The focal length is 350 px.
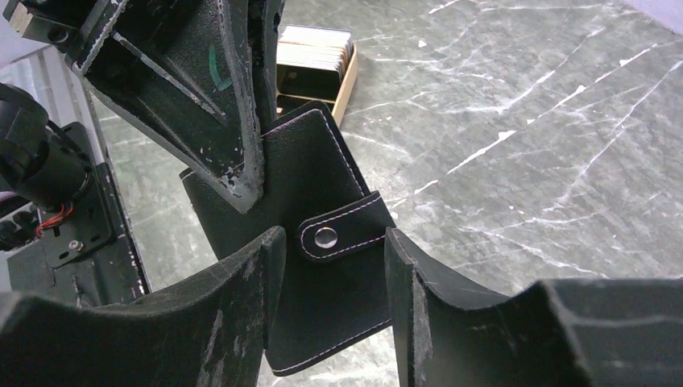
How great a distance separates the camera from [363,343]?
0.318 metres

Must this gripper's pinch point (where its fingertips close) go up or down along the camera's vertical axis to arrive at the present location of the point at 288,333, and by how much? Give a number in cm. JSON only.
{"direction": "down", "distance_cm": 4.1}

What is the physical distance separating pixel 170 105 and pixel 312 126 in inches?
2.26

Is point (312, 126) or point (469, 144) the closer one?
point (312, 126)

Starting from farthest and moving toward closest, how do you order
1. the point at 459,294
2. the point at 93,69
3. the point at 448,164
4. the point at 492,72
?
the point at 492,72, the point at 448,164, the point at 93,69, the point at 459,294

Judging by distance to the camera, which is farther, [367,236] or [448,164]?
[448,164]

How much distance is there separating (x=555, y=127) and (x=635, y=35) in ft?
0.645

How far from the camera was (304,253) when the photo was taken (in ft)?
0.472

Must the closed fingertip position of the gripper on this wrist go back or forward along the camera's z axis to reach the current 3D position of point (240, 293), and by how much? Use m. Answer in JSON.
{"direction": "back", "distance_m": 0.057}

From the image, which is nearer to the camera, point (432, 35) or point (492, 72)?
point (492, 72)

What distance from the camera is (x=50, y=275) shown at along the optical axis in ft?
1.218

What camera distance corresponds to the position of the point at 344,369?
12.18 inches

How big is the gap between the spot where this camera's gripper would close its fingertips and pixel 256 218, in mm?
34

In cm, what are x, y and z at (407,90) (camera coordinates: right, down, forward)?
(7.6, -12.9, 44.7)

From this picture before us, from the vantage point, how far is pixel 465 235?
0.354 meters

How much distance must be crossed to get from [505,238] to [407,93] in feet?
0.701

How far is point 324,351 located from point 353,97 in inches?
14.00

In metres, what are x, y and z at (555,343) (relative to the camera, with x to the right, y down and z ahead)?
(0.021, 0.015, 0.035)

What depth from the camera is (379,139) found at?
417 mm

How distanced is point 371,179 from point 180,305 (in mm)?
332

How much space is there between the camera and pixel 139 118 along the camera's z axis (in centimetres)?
13.5

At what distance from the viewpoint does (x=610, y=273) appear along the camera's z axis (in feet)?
1.066

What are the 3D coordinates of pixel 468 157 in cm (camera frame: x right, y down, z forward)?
(13.6, -3.9, 39.5)

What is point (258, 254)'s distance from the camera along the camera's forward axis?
113 millimetres

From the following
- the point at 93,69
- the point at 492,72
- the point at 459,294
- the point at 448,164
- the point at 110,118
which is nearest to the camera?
the point at 459,294

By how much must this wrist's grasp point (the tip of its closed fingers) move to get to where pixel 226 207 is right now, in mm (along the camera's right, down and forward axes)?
(-46, -12, 1)

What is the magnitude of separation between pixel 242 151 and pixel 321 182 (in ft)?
0.111
